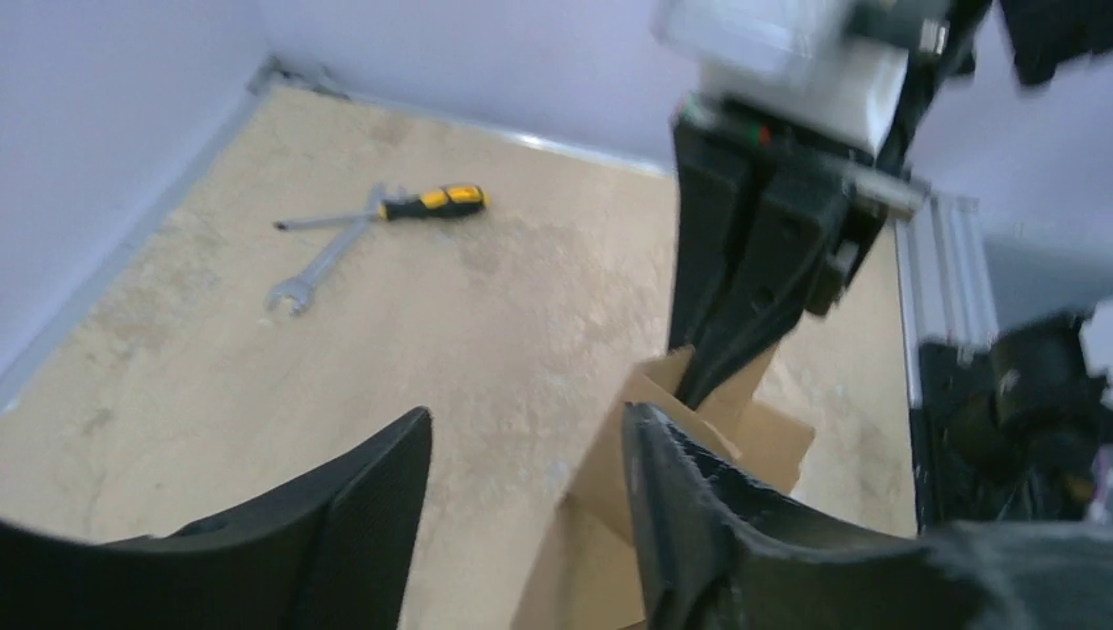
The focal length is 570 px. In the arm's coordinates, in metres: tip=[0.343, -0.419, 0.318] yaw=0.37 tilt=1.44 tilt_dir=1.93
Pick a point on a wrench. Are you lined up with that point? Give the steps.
Wrench: pixel (295, 288)
Where the gripper would land if it went straight down: (530, 593)
Error right in the picture ≈ -0.216 m
Error up in the picture ≈ 0.242 m
Picture right, in the arm's axes = (cos(yaw), sin(yaw)) = (cos(0.37), sin(0.37)) = (0.932, 0.362)
Picture up, in the arm's axes = (-sin(yaw), cos(yaw)) = (-0.362, 0.932)
Move = error right × picture right + error up × picture up = -0.216 × (0.932, 0.362) + 0.242 × (-0.362, 0.932) = (-0.289, 0.147) m
Goal = tip + move = (0.343, -0.419) + (-0.289, 0.147) = (0.054, -0.272) m
Length of the move = √((-0.289)² + 0.147²) = 0.324 m
Lined up (within 0.02 m)? 0.324 ≥ 0.02, so no
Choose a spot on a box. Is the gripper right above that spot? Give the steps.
Box: pixel (582, 593)
Where the gripper would land if it went straight down: (530, 593)
Error right in the picture ≈ 0.016 m
Error up in the picture ≈ -0.036 m
Picture right, in the arm's axes = (cos(yaw), sin(yaw)) = (cos(0.37), sin(0.37)) = (0.932, 0.362)
Picture up, in the arm's axes = (-sin(yaw), cos(yaw)) = (-0.362, 0.932)
Move = error right × picture right + error up × picture up = 0.016 × (0.932, 0.362) + (-0.036) × (-0.362, 0.932) = (0.028, -0.028) m
Goal = tip + move = (0.343, -0.419) + (0.028, -0.028) = (0.371, -0.447) m
Length of the move = √(0.028² + (-0.028)²) = 0.040 m
Lined up (within 0.02 m)? 0.040 ≥ 0.02, so no
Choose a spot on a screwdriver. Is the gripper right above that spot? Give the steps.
Screwdriver: pixel (450, 202)
Where the gripper would land if it went straight down: (530, 593)
Error right in the picture ≈ -0.086 m
Error up in the picture ≈ 0.331 m
Picture right, in the arm's axes = (cos(yaw), sin(yaw)) = (cos(0.37), sin(0.37)) = (0.932, 0.362)
Picture up, in the arm's axes = (-sin(yaw), cos(yaw)) = (-0.362, 0.932)
Move = error right × picture right + error up × picture up = -0.086 × (0.932, 0.362) + 0.331 × (-0.362, 0.932) = (-0.200, 0.277) m
Goal = tip + move = (0.343, -0.419) + (-0.200, 0.277) = (0.143, -0.142) m
Length of the move = √((-0.200)² + 0.277²) = 0.342 m
Lined up (within 0.02 m)? 0.342 ≥ 0.02, so no
